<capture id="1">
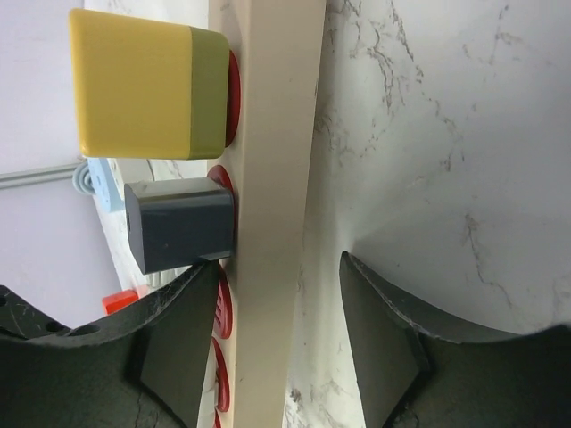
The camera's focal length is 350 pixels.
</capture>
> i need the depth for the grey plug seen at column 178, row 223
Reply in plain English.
Roughly 11.7 centimetres.
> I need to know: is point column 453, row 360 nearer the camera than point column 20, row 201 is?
yes
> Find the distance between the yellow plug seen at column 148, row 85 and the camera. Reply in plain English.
10.5 centimetres, roughly.
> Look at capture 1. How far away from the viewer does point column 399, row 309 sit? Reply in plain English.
Looks like 8.6 centimetres.
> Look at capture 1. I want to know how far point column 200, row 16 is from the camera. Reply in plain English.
Close to 20.6 centimetres.
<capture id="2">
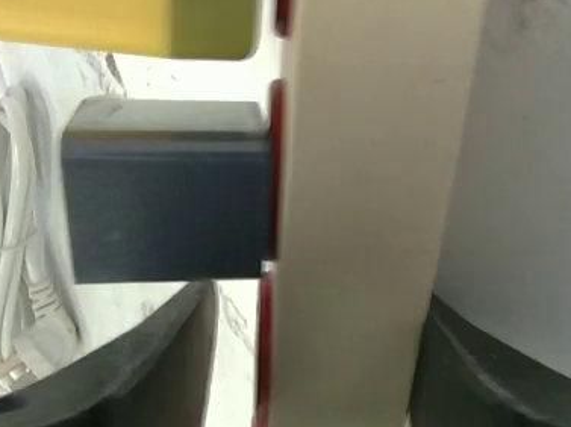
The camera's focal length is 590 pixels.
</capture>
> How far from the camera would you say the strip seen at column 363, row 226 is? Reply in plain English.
About 10.1 centimetres.
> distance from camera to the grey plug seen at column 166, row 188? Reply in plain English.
The camera is 9.8 centimetres from the grey plug seen at column 166, row 188.
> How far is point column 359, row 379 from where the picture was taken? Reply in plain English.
The depth is 11.4 centimetres.
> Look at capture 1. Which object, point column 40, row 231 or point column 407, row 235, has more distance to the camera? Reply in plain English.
Probably point column 40, row 231.
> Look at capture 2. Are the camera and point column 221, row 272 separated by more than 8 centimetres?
yes
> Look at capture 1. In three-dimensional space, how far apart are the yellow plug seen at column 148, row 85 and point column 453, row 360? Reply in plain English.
Best guess: 10.4 centimetres.
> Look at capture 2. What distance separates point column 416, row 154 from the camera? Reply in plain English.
Close to 9.6 centimetres.
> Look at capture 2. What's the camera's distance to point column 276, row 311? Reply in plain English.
It's roughly 10.8 centimetres from the lens.
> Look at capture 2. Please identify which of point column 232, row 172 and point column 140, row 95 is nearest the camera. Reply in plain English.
point column 232, row 172
